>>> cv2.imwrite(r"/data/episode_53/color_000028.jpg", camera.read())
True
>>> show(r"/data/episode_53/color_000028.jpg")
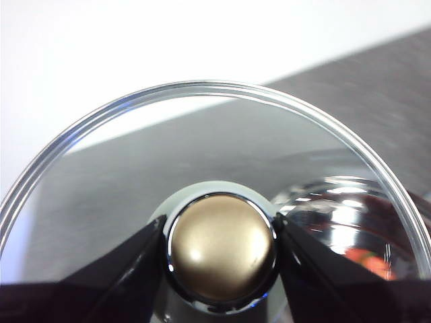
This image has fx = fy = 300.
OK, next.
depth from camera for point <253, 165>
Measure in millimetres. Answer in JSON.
{"value_mm": 653}
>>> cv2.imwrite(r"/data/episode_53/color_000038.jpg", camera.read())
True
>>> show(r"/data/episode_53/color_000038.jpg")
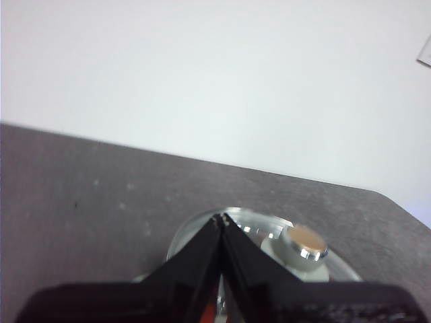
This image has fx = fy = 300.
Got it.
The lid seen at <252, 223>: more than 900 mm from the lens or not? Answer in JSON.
{"value": false}
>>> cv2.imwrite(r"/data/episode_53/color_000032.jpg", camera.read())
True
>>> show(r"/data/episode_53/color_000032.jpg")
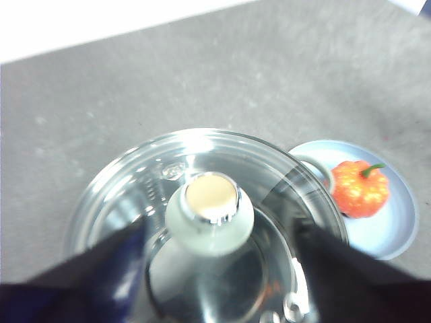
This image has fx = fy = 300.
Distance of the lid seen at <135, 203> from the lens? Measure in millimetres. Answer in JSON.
{"value_mm": 321}
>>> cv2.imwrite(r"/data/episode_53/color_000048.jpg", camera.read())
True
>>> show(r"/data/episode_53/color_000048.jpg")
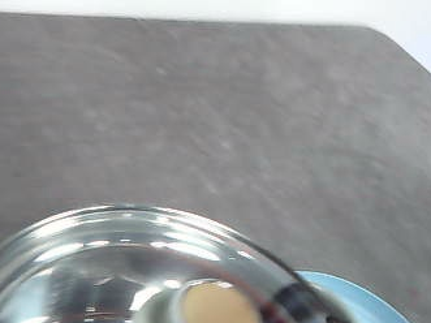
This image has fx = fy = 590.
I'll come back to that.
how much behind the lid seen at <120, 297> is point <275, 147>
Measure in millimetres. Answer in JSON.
{"value_mm": 381}
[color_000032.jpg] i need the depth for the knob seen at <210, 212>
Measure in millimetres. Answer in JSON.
{"value_mm": 212}
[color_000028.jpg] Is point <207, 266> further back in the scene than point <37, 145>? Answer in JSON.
{"value": false}
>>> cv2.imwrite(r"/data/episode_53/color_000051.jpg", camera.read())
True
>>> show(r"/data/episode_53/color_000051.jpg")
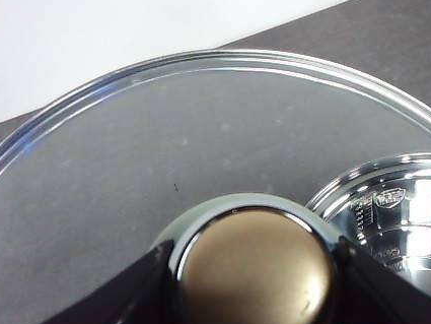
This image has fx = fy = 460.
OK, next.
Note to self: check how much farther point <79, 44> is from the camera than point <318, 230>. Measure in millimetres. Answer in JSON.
{"value_mm": 637}
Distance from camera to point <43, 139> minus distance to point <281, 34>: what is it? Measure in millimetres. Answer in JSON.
{"value_mm": -622}
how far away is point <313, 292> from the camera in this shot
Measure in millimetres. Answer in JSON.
{"value_mm": 107}
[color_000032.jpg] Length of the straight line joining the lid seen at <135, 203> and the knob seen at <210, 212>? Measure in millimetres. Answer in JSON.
{"value_mm": 137}
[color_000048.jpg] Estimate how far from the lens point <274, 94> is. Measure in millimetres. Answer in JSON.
{"value_mm": 859}
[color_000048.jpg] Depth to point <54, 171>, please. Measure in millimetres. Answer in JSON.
{"value_mm": 572}
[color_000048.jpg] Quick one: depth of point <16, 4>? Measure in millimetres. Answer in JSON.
{"value_mm": 753}
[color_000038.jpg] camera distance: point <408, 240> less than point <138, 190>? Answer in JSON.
{"value": false}
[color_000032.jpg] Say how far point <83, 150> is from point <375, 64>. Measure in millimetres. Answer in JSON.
{"value_mm": 617}
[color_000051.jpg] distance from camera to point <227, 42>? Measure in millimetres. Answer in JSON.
{"value_mm": 819}
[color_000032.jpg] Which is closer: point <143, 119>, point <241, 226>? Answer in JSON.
{"value": "point <241, 226>"}
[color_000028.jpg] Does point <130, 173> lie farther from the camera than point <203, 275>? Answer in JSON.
{"value": true}
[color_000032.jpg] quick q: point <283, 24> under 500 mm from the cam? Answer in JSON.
{"value": false}
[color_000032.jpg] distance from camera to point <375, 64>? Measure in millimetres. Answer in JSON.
{"value_mm": 671}
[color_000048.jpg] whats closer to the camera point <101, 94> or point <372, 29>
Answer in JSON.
{"value": "point <101, 94>"}
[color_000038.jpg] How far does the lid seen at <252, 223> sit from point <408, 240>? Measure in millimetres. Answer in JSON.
{"value_mm": 674}
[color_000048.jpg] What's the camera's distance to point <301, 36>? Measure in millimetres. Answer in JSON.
{"value_mm": 1061}
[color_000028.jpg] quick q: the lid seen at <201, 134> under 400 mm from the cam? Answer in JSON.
{"value": false}
